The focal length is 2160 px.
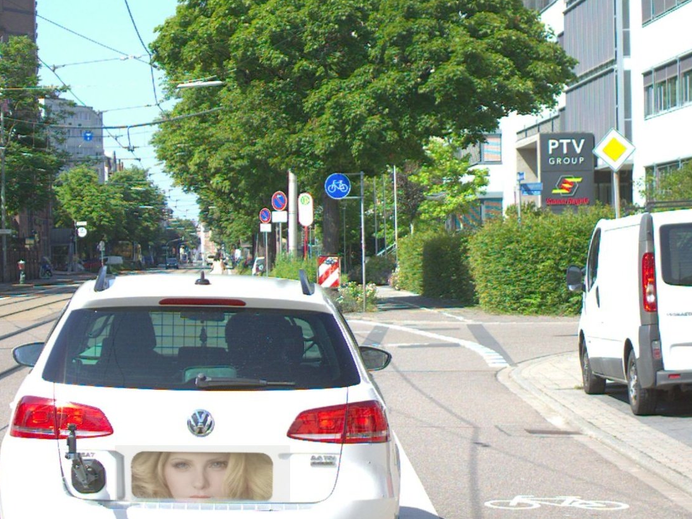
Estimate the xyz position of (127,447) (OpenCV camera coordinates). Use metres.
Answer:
(-0.83, 0.71, 8.20)

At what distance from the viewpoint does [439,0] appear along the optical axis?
52.0 meters

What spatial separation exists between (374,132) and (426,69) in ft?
6.93

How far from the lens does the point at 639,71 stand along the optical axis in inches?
2947

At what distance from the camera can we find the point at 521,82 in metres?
52.1

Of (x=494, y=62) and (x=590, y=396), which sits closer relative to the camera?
(x=590, y=396)

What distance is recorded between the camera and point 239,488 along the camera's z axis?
27.3 feet

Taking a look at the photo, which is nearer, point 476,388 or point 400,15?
point 476,388

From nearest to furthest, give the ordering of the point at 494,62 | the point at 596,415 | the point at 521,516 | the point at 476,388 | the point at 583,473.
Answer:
1. the point at 521,516
2. the point at 583,473
3. the point at 596,415
4. the point at 476,388
5. the point at 494,62

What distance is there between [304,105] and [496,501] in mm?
40249

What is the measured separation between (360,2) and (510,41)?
3.91m

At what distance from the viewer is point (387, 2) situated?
53527 millimetres

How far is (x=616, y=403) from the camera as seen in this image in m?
22.2

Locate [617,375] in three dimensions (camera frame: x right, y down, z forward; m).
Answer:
(2.95, 1.25, 23.63)

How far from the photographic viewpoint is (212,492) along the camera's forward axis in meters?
8.21

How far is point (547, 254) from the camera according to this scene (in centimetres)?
4473

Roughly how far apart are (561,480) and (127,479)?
7.24m

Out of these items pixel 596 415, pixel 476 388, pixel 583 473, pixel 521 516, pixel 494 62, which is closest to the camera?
pixel 521 516

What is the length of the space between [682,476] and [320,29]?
124 feet

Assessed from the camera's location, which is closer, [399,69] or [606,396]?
[606,396]

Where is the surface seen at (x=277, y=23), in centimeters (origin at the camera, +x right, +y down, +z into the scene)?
(-168, -578, 5325)

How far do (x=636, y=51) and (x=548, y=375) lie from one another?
5001 cm

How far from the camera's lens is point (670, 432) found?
1883 cm
